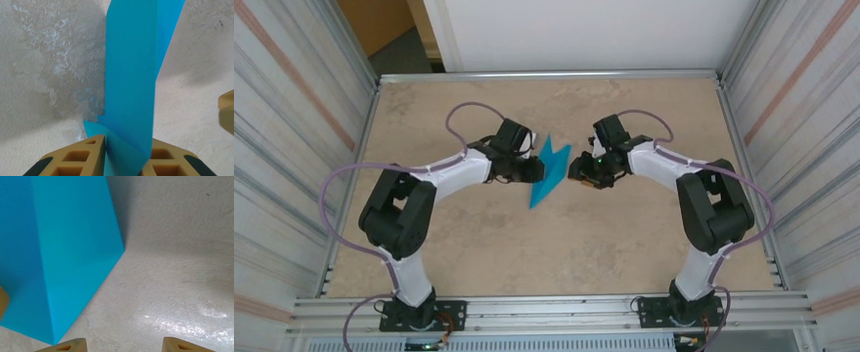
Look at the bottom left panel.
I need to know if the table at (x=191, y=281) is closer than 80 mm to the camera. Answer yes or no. No
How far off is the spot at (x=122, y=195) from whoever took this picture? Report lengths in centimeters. Roughly 13.0 cm
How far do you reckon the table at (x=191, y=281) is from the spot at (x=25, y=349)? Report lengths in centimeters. Roughly 26.3 cm
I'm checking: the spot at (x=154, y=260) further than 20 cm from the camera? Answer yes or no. No
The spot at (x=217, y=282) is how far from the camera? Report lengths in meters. Roughly 0.107 m
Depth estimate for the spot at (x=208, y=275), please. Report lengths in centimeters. Roughly 10.9 cm
